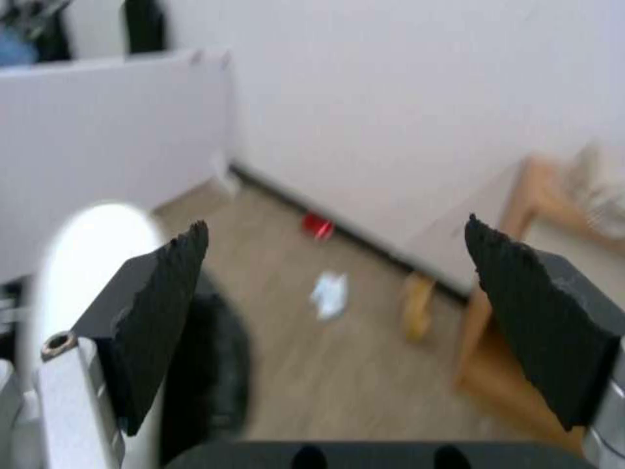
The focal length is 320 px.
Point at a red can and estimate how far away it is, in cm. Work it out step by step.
Position in the image: (317, 227)
Edge pixels: (302, 220), (331, 233)
Span in pixels = sqrt((331 - 302)**2 + (233 - 220)**2) = 32 px
Physical span ~ 12.5 cm
Depth = focal length * physical span / span in pixels = 320 * 12.5 / 32 = 125.0 cm
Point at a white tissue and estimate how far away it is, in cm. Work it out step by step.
Position in the image: (329, 295)
Edge pixels: (310, 294), (347, 298)
Span in pixels = sqrt((347 - 310)**2 + (298 - 294)**2) = 37 px
Physical span ~ 11.5 cm
Depth = focal length * physical span / span in pixels = 320 * 11.5 / 37 = 99.5 cm
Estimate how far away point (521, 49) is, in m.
0.789
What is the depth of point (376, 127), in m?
1.053
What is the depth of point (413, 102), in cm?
96.5
